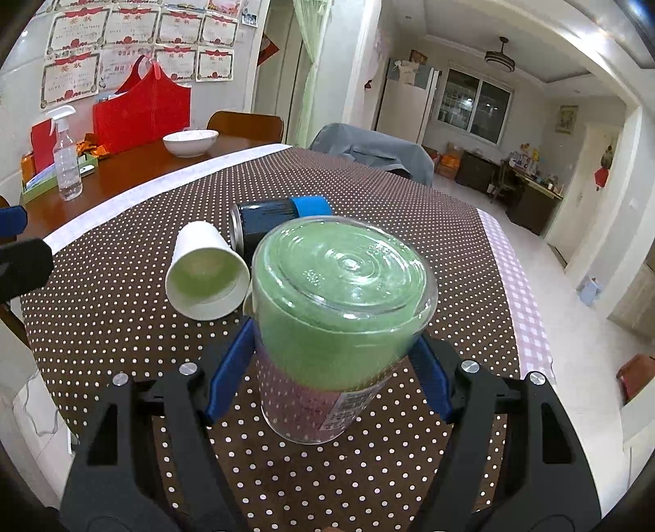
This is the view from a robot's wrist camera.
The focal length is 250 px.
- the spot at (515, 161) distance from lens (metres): 3.595
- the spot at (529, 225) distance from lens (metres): 2.970
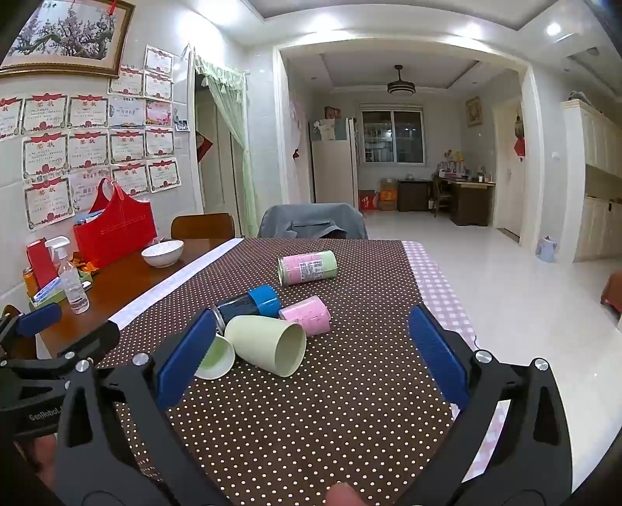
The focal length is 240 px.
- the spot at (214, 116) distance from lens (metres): 2.219
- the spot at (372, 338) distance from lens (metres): 0.361
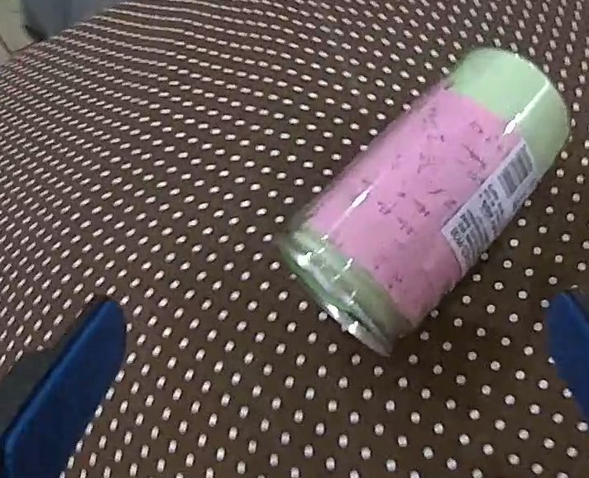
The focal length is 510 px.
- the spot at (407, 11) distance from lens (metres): 0.323
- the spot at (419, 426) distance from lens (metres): 0.207
